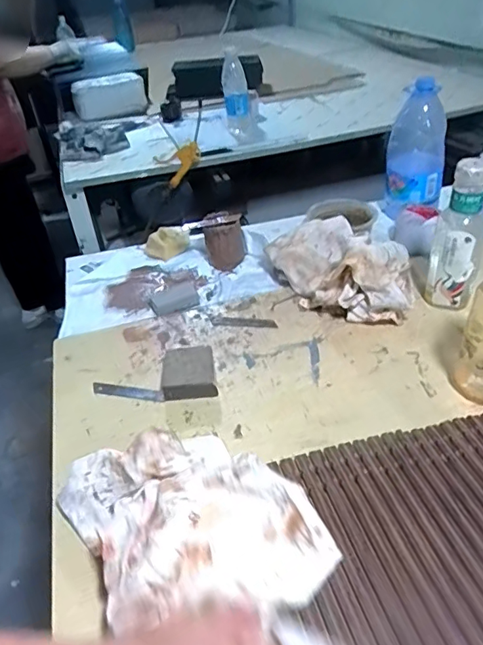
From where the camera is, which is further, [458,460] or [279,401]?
[279,401]

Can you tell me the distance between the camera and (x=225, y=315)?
0.759 metres

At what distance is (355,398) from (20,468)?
1420 mm

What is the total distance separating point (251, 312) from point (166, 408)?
8.40 inches

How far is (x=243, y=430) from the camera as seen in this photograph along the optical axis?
584 mm

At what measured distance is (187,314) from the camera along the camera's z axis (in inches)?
30.19

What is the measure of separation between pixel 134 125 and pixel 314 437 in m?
1.230

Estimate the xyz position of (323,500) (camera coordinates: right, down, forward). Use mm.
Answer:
(73, 160, 454)

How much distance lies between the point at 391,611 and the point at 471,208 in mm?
481

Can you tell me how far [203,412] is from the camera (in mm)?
612

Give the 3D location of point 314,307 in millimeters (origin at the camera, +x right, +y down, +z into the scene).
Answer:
(108, -23, 746)

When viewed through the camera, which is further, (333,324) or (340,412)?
(333,324)

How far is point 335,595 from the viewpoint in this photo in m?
0.388

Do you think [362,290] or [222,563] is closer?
[222,563]

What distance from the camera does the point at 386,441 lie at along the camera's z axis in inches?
19.78

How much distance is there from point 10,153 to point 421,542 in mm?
1869

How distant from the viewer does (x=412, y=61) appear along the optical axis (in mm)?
1853

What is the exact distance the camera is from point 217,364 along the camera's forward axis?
2.211ft

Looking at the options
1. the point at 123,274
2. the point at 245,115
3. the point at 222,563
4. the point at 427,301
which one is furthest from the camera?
the point at 245,115

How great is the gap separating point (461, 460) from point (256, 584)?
229 millimetres

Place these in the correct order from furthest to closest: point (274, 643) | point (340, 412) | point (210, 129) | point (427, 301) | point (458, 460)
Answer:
point (210, 129)
point (427, 301)
point (340, 412)
point (458, 460)
point (274, 643)

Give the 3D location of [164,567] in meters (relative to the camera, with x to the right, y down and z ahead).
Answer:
(-0.054, 0.172, 0.357)

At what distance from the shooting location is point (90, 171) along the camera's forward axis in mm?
1274
